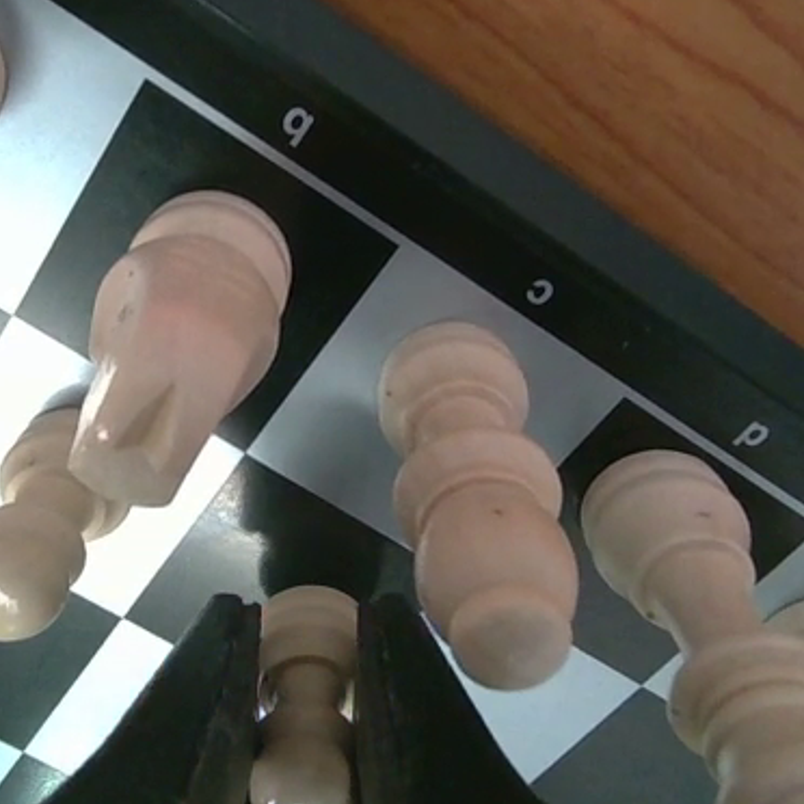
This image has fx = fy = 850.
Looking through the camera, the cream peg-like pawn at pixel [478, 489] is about 0.068 m away.
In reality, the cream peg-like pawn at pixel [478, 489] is 0.014 m wide.
